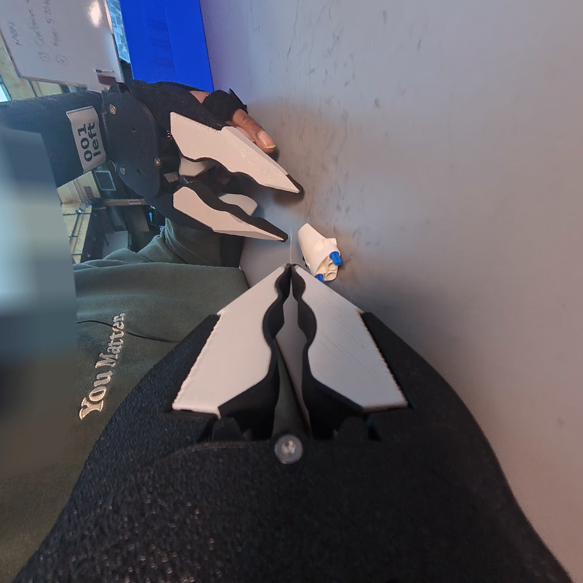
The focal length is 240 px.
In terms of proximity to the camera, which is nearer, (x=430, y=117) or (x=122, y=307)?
(x=430, y=117)

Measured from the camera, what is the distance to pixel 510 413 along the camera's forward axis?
8.2cm

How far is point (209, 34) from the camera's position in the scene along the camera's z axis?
340 mm

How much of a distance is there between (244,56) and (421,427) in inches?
12.90

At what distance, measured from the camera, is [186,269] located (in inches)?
13.30

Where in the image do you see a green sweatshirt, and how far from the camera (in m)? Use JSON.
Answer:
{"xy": [142, 299], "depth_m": 0.290}

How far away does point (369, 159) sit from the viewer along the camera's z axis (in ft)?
0.390

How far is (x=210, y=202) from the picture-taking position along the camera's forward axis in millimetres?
205

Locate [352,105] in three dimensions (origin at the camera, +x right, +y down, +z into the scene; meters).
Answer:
(0.031, -0.093, 0.122)

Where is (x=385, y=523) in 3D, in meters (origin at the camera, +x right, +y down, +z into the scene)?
(0.016, 0.040, 0.042)

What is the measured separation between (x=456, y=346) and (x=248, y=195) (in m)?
0.268

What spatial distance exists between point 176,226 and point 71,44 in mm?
2344

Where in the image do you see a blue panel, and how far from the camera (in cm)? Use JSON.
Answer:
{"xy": [164, 41], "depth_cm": 32.6}

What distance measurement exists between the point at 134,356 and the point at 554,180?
0.983 feet

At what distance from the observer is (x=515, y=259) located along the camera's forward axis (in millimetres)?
74

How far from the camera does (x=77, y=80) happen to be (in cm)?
171.7

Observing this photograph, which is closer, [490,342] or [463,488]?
[463,488]

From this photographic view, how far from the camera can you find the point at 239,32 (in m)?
0.241

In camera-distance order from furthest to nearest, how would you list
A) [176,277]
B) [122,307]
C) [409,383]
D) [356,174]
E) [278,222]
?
[176,277]
[122,307]
[278,222]
[356,174]
[409,383]

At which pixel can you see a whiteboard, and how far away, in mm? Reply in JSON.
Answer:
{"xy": [63, 41], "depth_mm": 1587}
